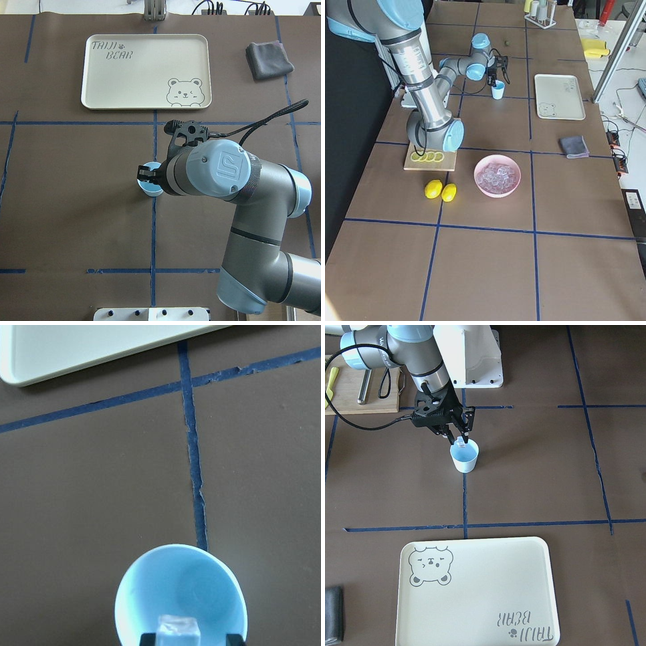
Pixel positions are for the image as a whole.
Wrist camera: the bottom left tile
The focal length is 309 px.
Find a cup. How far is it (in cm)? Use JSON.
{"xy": [181, 592], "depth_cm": 24.1}
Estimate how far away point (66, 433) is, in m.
0.32
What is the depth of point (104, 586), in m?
0.28
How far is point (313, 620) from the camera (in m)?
0.23
